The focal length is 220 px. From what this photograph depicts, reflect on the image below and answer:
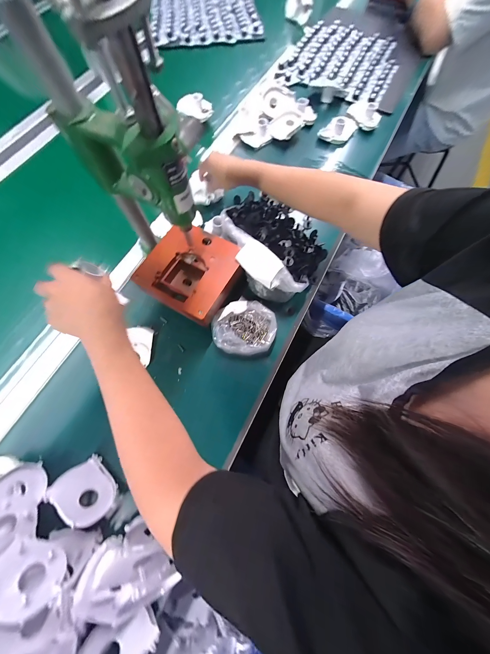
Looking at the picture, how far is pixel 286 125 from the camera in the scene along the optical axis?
573mm

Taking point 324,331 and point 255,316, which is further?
point 324,331

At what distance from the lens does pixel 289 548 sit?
0.531 ft

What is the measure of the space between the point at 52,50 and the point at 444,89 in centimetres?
111.6

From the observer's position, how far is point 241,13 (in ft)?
2.44

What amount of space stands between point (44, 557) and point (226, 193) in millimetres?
666

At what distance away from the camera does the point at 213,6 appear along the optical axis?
748 mm

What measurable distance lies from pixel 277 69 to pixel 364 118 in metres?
0.30

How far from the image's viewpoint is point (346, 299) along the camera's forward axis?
28.47 inches

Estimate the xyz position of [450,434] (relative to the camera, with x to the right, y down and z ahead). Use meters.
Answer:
(0.149, 0.078, 0.163)

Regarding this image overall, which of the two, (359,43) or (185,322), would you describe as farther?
(359,43)

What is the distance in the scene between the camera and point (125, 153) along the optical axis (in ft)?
0.71

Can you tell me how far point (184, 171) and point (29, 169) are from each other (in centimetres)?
53.6

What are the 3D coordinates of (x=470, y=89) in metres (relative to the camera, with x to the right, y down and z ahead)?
(0.716, -0.751, 0.712)

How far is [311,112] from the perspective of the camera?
0.59 metres

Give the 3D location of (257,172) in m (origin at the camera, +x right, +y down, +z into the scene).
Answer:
(0.022, -0.273, 0.398)

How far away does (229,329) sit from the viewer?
413mm

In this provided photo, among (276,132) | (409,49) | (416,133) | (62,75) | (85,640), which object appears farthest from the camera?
(416,133)

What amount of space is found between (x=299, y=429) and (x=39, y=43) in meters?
0.44

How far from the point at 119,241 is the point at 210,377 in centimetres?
53.8

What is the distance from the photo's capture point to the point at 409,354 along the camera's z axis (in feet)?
0.78

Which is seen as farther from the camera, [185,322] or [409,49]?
[409,49]

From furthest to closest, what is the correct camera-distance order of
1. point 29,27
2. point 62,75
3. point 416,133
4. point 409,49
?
point 416,133
point 409,49
point 62,75
point 29,27
